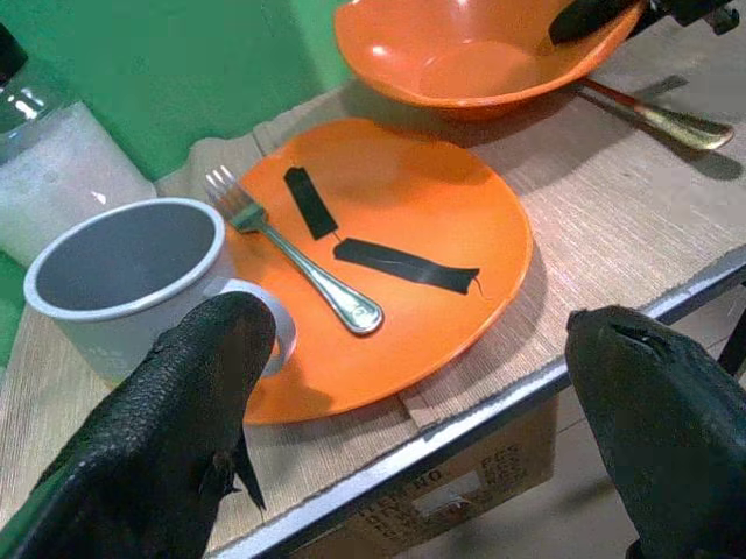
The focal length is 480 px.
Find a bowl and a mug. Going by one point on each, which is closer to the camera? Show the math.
Bowl: at (467, 58), depth ≈ 38.5 cm
Mug: at (118, 280), depth ≈ 23.0 cm
Compare the depths: 23.0 < 38.5
Answer: mug
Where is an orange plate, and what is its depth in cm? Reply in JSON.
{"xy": [413, 192], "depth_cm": 30.2}
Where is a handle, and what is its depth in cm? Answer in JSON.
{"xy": [358, 311], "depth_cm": 25.4}
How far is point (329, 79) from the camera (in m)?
0.428
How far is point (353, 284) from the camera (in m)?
0.271
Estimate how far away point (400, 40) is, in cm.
37.4
